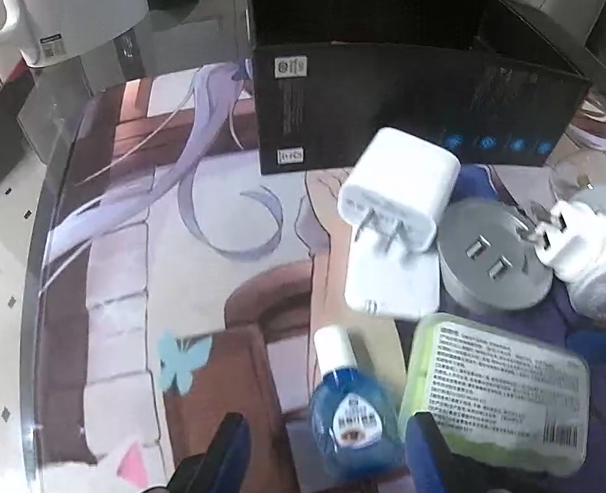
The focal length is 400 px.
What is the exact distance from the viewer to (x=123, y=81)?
0.261 m

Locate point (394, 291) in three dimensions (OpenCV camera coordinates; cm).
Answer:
(3.7, 1.8, 15.4)

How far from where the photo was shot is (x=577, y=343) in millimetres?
133

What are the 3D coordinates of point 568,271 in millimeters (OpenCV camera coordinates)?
(110, 6, 138)

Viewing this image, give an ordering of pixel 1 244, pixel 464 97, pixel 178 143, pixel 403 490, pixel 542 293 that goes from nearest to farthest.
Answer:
pixel 403 490
pixel 542 293
pixel 464 97
pixel 178 143
pixel 1 244

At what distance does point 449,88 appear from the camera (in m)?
0.161

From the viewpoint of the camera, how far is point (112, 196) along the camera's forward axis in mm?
190

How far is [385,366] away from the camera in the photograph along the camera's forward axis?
5.62 inches

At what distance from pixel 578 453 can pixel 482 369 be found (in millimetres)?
54

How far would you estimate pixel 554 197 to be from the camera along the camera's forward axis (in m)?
0.199

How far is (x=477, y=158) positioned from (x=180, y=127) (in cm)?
17.0

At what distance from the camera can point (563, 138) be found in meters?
0.234

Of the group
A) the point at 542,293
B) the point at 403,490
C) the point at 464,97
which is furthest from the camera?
the point at 464,97

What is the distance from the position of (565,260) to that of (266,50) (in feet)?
0.471

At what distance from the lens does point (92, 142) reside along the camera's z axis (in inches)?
8.55

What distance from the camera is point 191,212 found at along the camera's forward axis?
0.600 ft

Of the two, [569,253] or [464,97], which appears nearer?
[569,253]

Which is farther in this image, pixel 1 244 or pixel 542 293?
pixel 1 244

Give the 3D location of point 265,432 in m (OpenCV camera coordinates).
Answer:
(-0.014, 0.065, 0.128)

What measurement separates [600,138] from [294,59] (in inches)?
10.20

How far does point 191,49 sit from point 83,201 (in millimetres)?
164

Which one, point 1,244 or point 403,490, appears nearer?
point 403,490

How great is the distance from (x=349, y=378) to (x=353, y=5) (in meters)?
0.225
